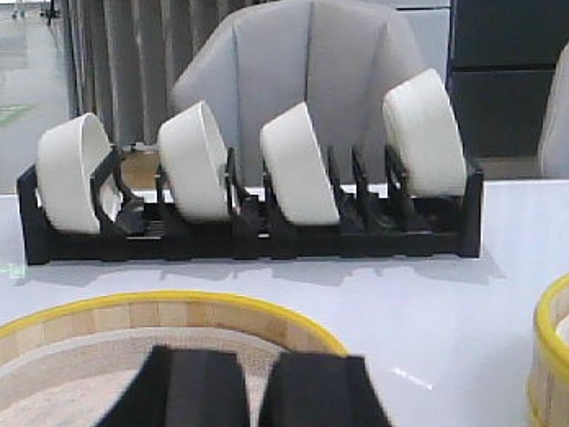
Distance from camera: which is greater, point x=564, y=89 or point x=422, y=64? Point x=422, y=64.
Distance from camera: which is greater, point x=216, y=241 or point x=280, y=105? Point x=280, y=105.
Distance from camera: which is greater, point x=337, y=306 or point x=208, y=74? Point x=208, y=74.
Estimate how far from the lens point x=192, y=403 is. Roughly 9.9 centimeters.
